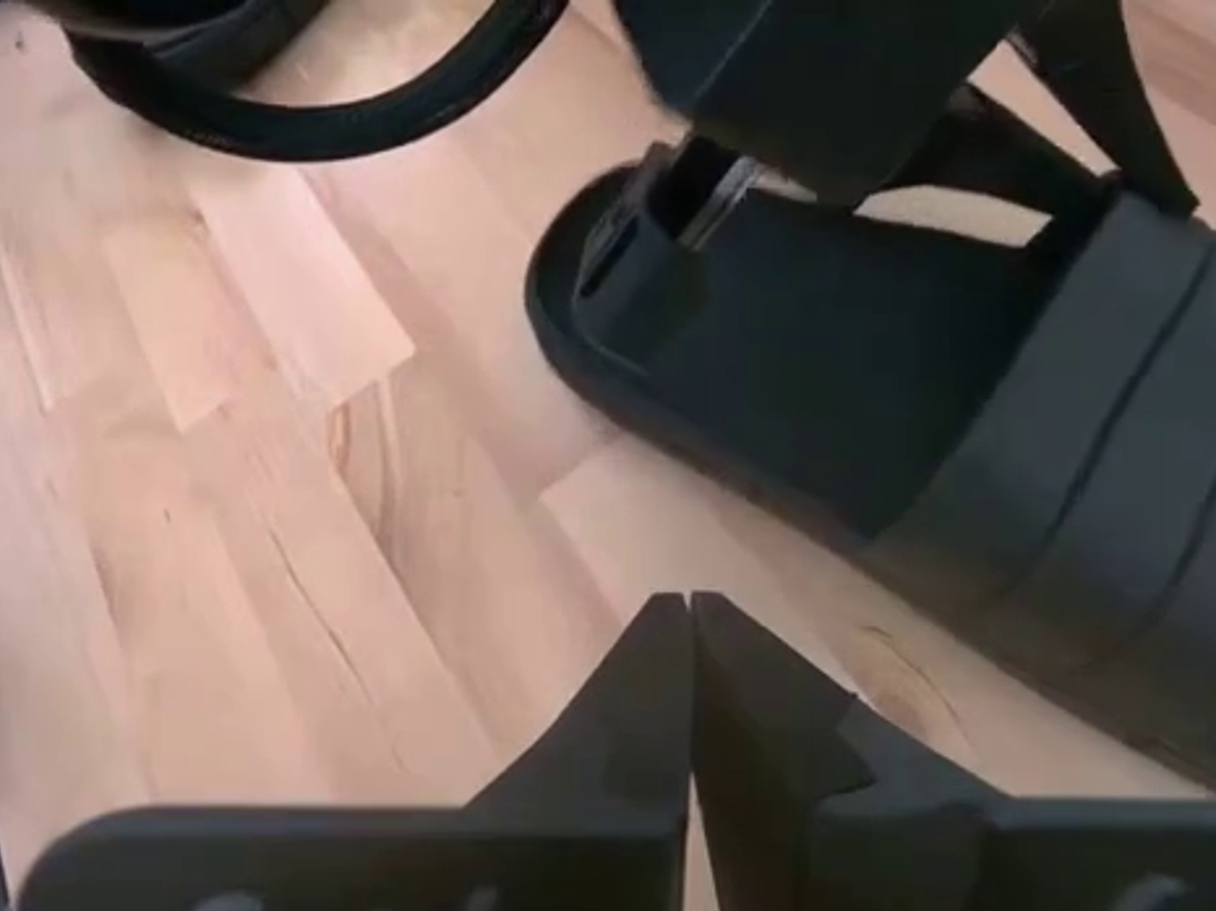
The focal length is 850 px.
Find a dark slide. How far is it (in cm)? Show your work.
Location: (1081, 426)
Endpoints: (940, 617), (1181, 220)
Size in pixels = sqrt((1181 - 940)^2 + (617 - 220)^2) = 464 px
Real size ≈ 10.1 cm
Distance = focal length * real size / size in pixels = 850 * 10.1 / 464 = 18.5 cm
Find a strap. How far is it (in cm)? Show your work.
Location: (953, 552)
Endpoints: (919, 600), (1186, 223)
Size in pixels = sqrt((1186 - 919)^2 + (600 - 223)^2) = 462 px
Real size ≈ 10.0 cm
Distance = focal length * real size / size in pixels = 850 * 10.0 / 462 = 18.4 cm
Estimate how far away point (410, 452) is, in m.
0.292
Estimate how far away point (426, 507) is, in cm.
28.1
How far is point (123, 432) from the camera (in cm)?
33.0
